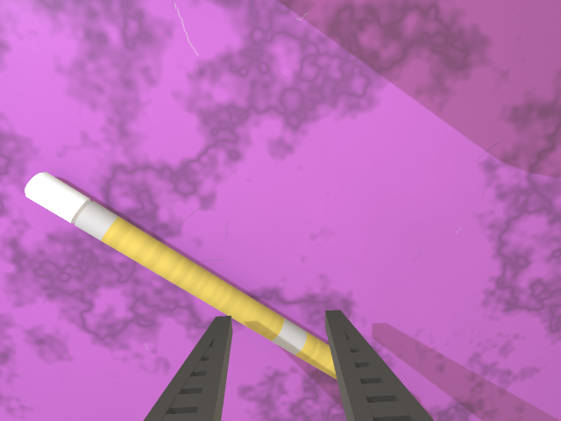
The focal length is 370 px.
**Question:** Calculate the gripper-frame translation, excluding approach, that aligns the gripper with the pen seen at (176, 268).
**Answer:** 2.9 cm left and 1.4 cm up.

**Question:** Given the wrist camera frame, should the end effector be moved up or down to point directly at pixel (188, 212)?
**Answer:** That's a move up.

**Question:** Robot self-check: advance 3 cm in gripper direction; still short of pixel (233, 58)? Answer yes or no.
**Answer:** no

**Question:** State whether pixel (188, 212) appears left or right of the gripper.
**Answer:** My answer: left.

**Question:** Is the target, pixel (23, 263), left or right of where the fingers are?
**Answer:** I'd say left.

